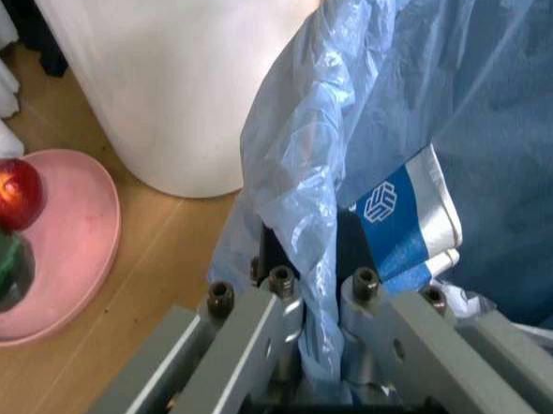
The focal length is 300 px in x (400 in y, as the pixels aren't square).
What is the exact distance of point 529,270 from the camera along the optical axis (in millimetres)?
209

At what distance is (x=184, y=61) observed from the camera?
28.9 cm

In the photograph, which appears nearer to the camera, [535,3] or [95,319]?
[535,3]

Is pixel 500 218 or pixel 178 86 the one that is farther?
pixel 178 86

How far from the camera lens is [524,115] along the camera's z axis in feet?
0.594

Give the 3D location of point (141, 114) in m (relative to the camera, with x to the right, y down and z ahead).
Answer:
(-0.156, -0.080, 0.348)

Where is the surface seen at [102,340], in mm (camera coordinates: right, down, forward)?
(-223, 129, 387)

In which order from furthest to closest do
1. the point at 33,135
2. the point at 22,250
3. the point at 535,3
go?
the point at 33,135 > the point at 22,250 > the point at 535,3

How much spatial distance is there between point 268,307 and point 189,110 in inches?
11.42

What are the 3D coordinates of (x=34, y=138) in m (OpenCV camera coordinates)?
(-0.385, -0.082, 0.476)

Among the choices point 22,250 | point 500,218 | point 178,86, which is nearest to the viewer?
point 500,218

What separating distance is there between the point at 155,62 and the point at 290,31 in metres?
0.138

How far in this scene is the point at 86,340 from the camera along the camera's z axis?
0.385 m

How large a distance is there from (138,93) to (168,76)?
4.6 centimetres

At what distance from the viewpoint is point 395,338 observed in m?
0.080

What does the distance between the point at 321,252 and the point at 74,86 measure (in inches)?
22.93

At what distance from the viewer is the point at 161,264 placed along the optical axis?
16.86 inches

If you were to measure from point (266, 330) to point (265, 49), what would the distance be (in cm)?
27.3

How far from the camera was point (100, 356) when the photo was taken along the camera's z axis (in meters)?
0.380

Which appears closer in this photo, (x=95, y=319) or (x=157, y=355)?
(x=157, y=355)

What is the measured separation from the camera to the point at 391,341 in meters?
0.081

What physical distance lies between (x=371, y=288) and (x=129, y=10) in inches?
10.43

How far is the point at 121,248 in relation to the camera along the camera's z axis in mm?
431
